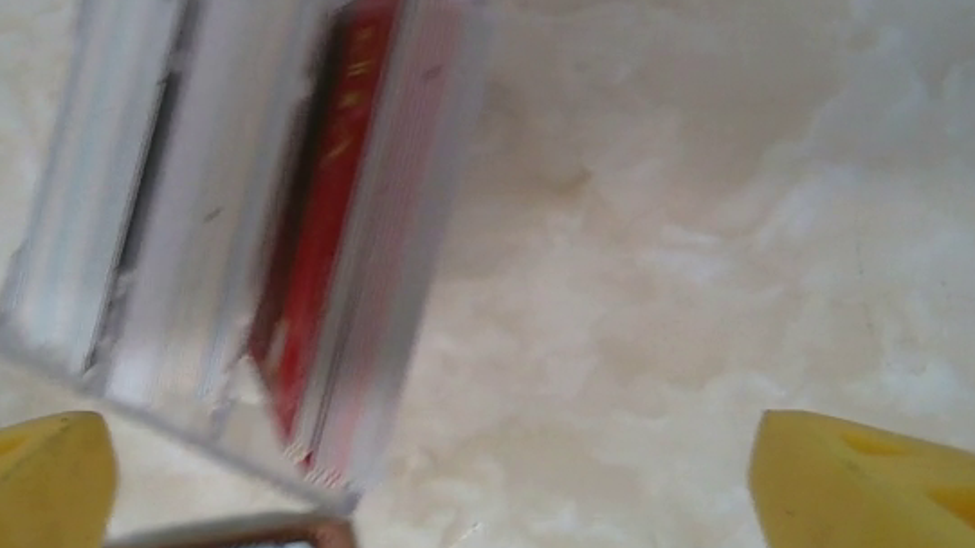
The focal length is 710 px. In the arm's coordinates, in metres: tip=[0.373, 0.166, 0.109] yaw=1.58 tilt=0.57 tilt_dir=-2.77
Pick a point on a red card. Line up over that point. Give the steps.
Red card: pixel (332, 208)
Where the gripper would land: (511, 339)
Error right in the image ≈ -0.025 m
Error up in the image ≈ 0.032 m
Image right, in the arm's axes = (cos(yaw), sin(yaw)) = (cos(1.58), sin(1.58)) = (-0.009, 1.000)
Image up, in the arm's axes = (-sin(yaw), cos(yaw)) = (-1.000, -0.009)
Move = error right × image right + error up × image up = -0.025 × (-0.009, 1.000) + 0.032 × (-1.000, -0.009) = (-0.032, -0.025) m
New position = tip + move = (0.373, 0.166) + (-0.032, -0.025) = (0.341, 0.141) m
Length of the move = √((-0.032)² + (-0.025)²) = 0.041 m
Already lined up (within 0.02 m)? 0.041 ≥ 0.02, so no
